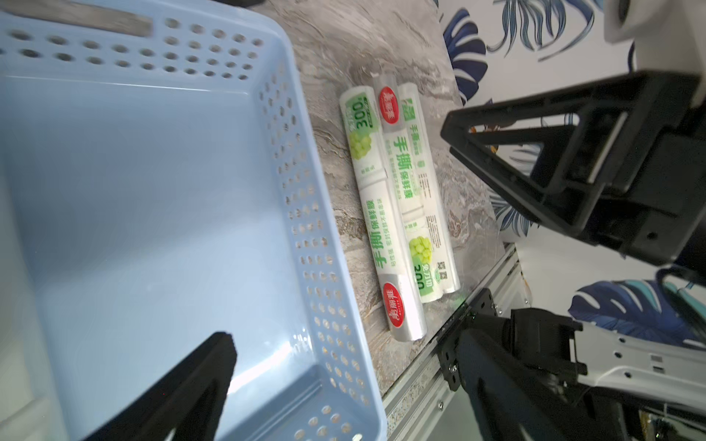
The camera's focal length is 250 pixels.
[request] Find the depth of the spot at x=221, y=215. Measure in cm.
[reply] about 22.8 cm
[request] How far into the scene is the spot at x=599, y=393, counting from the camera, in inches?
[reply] about 12.0 in
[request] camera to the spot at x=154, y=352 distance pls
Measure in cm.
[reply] about 18.5 cm
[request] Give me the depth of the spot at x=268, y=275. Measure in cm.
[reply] about 24.6 cm
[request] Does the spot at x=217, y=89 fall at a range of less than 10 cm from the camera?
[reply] no
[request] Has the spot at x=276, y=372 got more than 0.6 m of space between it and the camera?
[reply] no
